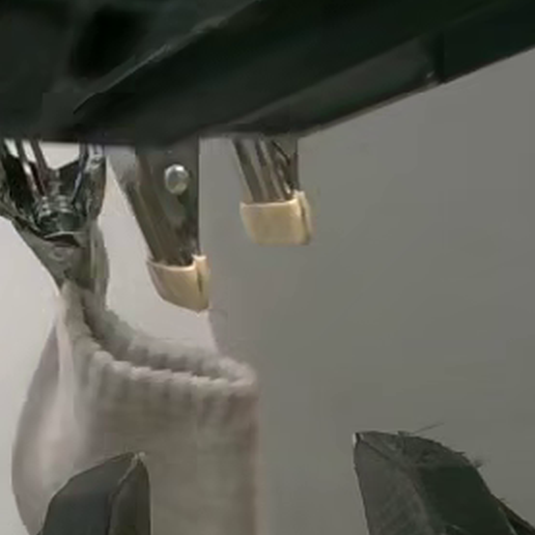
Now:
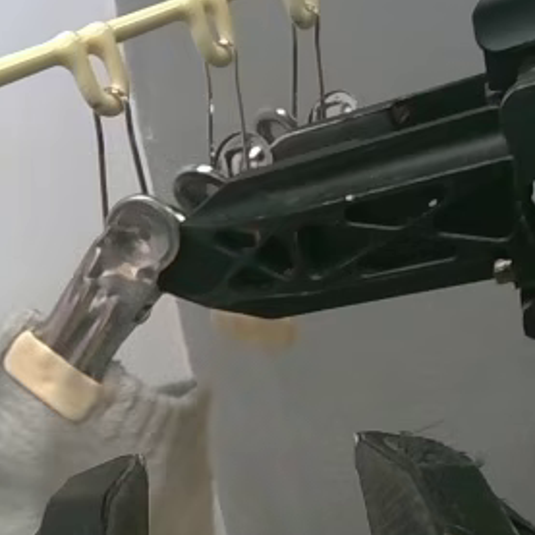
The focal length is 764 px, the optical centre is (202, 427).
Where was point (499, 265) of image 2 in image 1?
moved
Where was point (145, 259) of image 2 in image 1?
moved
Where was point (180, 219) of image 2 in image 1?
moved
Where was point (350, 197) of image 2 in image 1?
moved
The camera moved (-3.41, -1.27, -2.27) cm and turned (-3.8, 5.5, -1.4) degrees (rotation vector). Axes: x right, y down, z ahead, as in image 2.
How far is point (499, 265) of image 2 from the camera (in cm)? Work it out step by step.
In image 1: it moved, so can't triangulate
Depth: about 12.6 cm
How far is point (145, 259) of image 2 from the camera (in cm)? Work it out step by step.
In image 1: it moved, so can't triangulate
Depth: about 13.4 cm
